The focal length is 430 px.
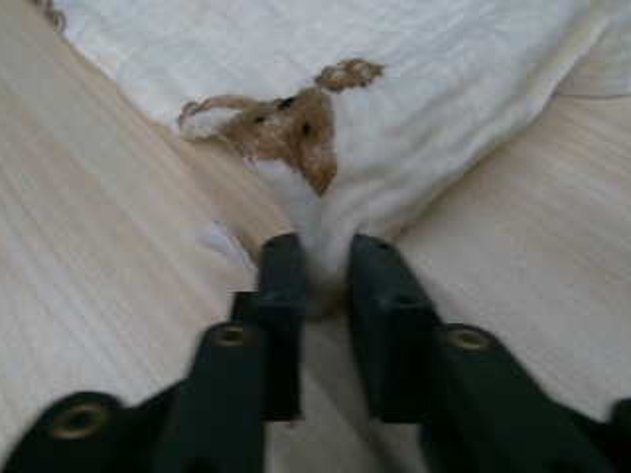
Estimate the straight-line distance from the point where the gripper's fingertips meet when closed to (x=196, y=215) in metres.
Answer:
0.041

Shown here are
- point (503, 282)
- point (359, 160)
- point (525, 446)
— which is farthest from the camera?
point (503, 282)

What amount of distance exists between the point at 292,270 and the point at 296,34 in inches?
4.15

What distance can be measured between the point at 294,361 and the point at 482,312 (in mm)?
61

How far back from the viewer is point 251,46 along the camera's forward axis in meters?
0.154

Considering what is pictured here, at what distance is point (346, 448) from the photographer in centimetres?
10.1

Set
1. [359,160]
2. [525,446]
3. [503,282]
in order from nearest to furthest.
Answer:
[525,446] → [359,160] → [503,282]

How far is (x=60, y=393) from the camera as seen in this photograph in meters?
0.109

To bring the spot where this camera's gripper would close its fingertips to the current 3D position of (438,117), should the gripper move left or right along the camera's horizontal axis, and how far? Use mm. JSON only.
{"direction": "right", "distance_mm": 28}

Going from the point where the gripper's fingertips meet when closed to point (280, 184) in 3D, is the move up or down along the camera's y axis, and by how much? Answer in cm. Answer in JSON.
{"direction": "up", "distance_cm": 1.8}

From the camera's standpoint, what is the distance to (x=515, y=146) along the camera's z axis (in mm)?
125

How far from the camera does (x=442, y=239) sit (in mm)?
120

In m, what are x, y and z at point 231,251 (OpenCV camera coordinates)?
(-0.024, 0.004, 0.119)

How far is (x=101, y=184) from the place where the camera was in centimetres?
13.4

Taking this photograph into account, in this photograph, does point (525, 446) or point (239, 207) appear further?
point (239, 207)

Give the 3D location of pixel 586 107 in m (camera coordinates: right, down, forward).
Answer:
(0.079, -0.038, 0.131)

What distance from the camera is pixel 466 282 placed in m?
0.115

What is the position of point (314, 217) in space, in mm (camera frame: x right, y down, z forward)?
(0, -4, 94)

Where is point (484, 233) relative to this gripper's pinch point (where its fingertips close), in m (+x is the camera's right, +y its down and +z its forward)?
(0.046, -0.007, 0.008)

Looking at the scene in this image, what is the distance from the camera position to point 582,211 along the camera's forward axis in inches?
4.78

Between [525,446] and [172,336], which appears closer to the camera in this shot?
[525,446]

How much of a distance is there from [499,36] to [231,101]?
0.073 m

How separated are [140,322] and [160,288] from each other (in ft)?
0.035

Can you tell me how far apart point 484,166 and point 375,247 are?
0.154 ft

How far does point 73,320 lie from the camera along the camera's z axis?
4.59 inches

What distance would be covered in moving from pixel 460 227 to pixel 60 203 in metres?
0.123

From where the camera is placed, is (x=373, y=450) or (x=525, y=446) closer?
(x=525, y=446)
